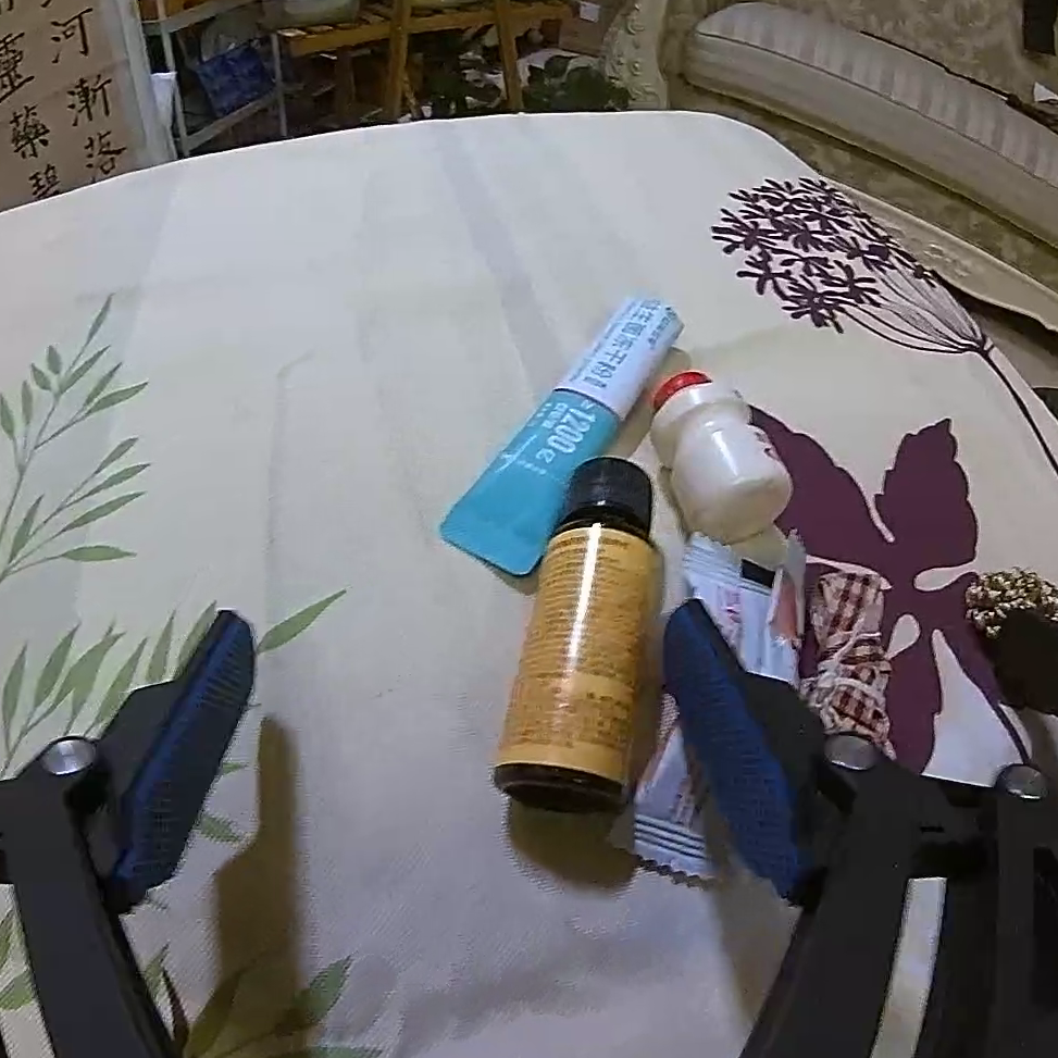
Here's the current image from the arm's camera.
Input: If you traced a finger across the picture starting from its left side, would it hit the small white bottle located at (x=730, y=481) after the blue tube?
Output: yes
Input: After flipping this image so top swaps with bottom, is the small white bottle located at (x=730, y=481) on the right or left?
Output: right
